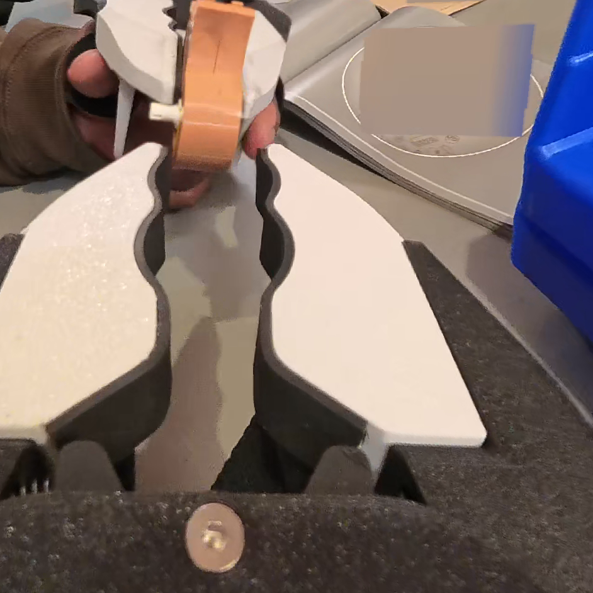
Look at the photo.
(1) Compare the depth of the point at [553, 362] and the point at [439, 293]; which is closer to the camera? Answer in a sentence.
Solution: Looking at the point at [553, 362] and the point at [439, 293], what sits nearer the lens is the point at [439, 293].
(2) Need the farther of the point at [4, 65] and the point at [79, 435] from the camera. Answer in a sentence.
Solution: In this photo, of the point at [4, 65] and the point at [79, 435], the more distant one is the point at [4, 65].
(3) Quick one: depth of the point at [557, 560]? Tell me briefly.
Solution: The point at [557, 560] sits 6.5 centimeters from the camera.
(4) Can you tell how far the point at [384, 176] is from the camera? Tell me briefly.
Solution: The point at [384, 176] sits 27.1 centimeters from the camera.
(5) Does the point at [571, 483] sit beyond the 3 centimeters mark from the camera?
Solution: Yes
